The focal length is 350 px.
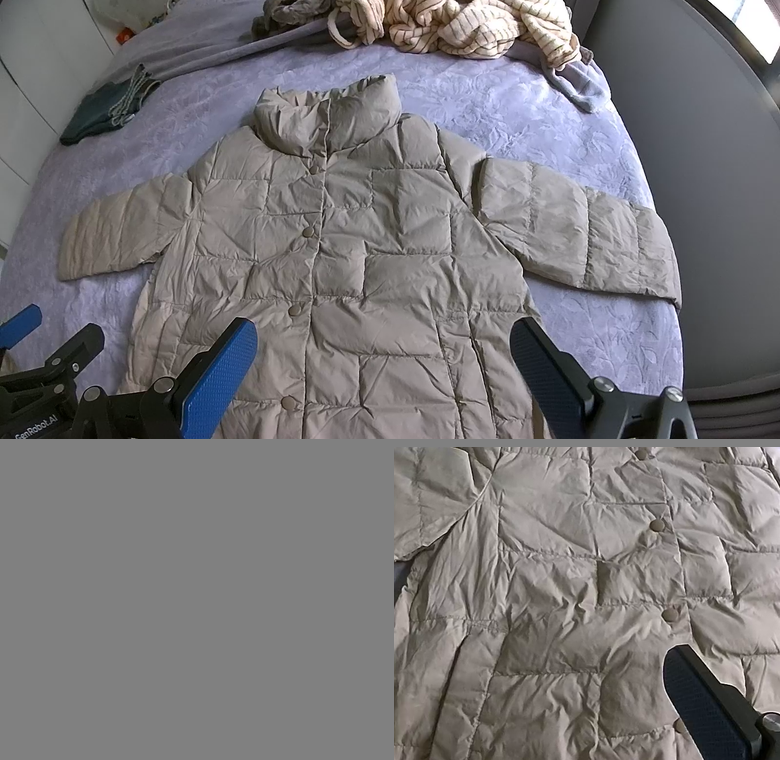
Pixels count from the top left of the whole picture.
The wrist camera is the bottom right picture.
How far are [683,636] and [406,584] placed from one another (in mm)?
226

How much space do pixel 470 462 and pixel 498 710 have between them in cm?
22.0

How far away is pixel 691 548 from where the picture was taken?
0.980 feet

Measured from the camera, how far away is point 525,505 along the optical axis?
0.294 meters

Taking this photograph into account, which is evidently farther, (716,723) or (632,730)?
(632,730)

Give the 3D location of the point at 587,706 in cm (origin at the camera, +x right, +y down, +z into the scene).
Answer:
(0.2, 7.2, 24.0)

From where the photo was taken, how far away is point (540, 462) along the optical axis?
30.7 centimetres

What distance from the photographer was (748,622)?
0.281 meters

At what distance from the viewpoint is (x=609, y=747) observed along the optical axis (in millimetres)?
224

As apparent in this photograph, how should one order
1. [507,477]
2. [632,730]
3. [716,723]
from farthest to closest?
1. [507,477]
2. [632,730]
3. [716,723]

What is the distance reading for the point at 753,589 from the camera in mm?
292

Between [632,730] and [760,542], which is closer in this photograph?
[632,730]

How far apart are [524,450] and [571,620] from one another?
0.170 m

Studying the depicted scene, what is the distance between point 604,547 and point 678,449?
14.5 cm

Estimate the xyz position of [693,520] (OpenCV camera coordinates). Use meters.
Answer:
(0.099, -0.071, 0.305)

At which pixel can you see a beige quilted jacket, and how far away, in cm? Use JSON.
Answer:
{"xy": [567, 583], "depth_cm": 27.9}

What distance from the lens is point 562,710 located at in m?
0.237

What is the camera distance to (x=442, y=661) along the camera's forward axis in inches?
9.86
